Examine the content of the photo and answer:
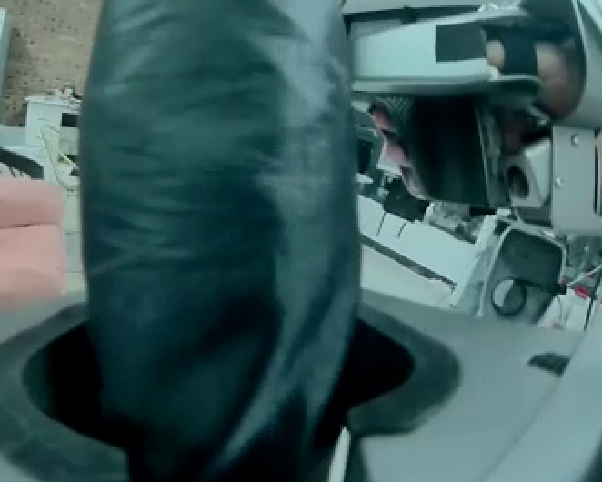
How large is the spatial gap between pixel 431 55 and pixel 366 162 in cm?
323.3

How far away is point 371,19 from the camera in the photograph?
2710 millimetres

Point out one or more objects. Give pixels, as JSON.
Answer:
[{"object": "umbrella", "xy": [222, 239]}]

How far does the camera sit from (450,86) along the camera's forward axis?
0.342 feet

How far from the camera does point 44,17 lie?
128.0 cm

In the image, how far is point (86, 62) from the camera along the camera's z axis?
184.9cm

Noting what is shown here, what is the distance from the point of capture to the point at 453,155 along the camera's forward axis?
0.455 ft

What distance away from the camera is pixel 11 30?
1100 millimetres

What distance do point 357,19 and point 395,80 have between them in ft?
12.721

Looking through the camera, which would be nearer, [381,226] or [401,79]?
[401,79]

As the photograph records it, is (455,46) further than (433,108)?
No

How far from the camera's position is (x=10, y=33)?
1079 mm

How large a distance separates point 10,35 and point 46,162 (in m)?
1.999

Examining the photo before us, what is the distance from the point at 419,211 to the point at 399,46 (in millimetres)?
2909

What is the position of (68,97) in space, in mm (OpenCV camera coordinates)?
(-2219, -1280, 1754)

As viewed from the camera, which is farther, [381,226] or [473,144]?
[381,226]

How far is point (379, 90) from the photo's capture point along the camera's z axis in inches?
4.64

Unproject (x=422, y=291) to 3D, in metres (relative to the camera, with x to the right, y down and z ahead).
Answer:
(1.002, 0.443, 2.379)
